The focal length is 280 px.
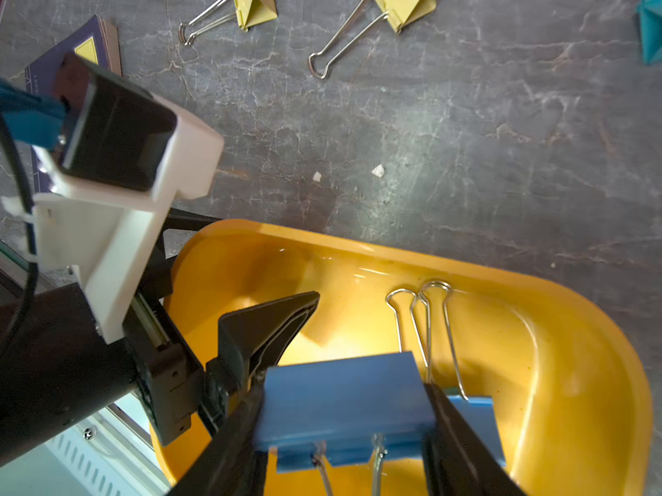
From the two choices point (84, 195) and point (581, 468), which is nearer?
point (84, 195)

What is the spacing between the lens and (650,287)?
0.154 meters

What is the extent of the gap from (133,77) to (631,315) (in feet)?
1.446

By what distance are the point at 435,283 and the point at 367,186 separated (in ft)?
0.269

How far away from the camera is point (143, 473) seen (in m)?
0.271

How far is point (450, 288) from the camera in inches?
7.29

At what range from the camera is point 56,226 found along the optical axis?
10.7cm

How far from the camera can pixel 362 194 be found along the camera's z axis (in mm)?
209

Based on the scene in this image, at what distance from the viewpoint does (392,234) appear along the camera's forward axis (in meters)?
0.202

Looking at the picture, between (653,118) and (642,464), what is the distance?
17.1 centimetres

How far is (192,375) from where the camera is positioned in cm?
13.0

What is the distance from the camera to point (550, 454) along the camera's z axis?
0.157 meters

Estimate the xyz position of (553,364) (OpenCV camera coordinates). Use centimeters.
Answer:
(13.5, 6.6, 16.3)

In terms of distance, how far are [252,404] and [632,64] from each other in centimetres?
26.0

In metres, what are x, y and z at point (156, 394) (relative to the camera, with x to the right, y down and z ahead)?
(-0.071, 0.055, 0.117)

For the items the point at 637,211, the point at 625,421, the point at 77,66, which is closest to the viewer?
the point at 77,66

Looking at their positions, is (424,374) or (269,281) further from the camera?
(269,281)
